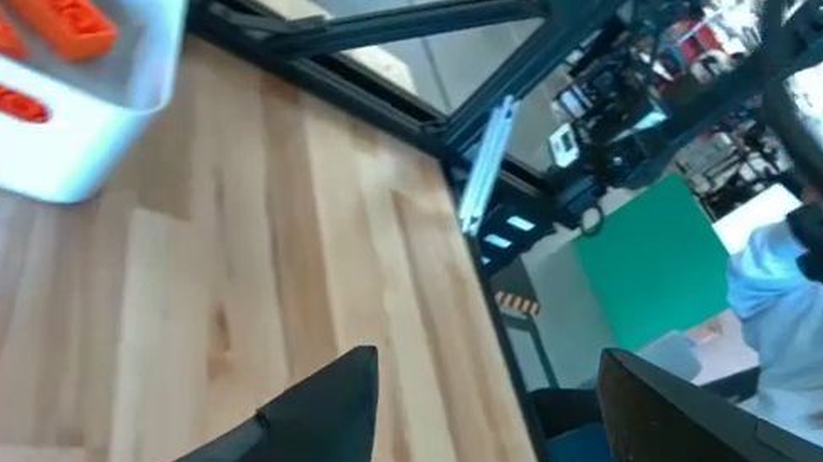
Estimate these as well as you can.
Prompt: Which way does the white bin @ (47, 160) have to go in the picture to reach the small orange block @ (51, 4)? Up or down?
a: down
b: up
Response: b

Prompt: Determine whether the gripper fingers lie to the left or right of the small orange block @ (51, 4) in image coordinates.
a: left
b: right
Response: b

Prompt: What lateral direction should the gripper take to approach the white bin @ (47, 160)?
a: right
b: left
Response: b

